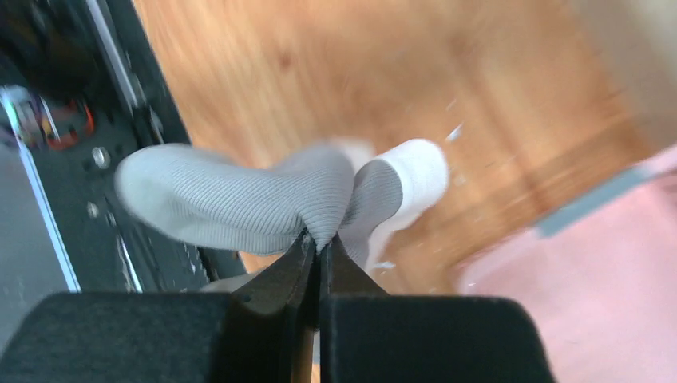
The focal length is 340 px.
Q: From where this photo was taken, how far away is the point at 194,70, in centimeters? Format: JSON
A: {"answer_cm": 33.0}
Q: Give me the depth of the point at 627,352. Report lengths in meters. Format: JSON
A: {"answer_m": 0.283}
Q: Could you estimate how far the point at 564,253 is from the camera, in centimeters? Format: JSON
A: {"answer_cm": 29.2}
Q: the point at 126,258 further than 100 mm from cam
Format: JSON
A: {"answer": true}
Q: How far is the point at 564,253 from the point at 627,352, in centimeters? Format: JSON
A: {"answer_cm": 9.3}
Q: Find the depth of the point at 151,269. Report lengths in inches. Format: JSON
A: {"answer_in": 12.5}
